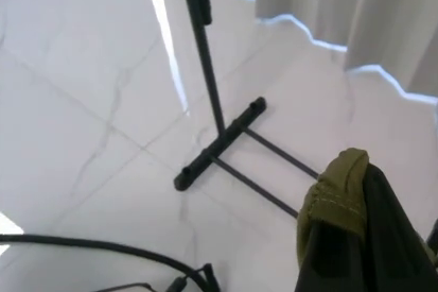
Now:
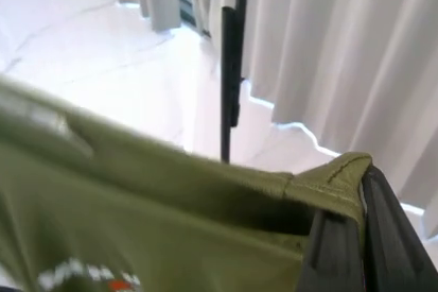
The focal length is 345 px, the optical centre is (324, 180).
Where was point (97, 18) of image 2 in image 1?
out of view
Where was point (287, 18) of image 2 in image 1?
out of view
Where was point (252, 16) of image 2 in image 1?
out of view
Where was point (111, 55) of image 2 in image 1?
out of view
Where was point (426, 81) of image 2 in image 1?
out of view
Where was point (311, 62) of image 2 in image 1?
out of view
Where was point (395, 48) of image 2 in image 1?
out of view
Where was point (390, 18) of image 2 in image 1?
out of view
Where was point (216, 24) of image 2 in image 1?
out of view
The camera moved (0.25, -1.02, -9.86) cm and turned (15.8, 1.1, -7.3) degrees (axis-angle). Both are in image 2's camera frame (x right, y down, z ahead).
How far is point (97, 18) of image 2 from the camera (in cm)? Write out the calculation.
Same point in image 1: out of view, so can't triangulate
Depth by eye: about 177.7 cm
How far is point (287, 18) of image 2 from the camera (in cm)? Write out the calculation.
Same point in image 1: out of view, so can't triangulate
Depth by eye: about 133.4 cm
